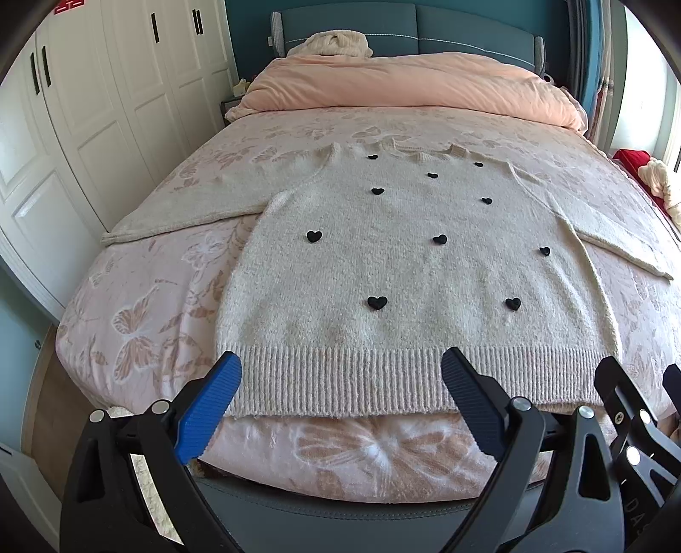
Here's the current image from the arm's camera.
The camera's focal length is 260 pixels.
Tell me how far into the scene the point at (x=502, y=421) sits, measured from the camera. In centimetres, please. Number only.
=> 6.0
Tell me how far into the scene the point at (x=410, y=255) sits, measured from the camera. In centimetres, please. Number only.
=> 29.6
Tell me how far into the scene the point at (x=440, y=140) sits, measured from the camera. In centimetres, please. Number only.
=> 55.6
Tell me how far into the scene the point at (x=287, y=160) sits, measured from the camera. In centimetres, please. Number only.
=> 49.0
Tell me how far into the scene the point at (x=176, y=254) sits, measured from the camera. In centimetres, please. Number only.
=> 33.9
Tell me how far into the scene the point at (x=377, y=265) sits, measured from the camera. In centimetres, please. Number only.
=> 29.0
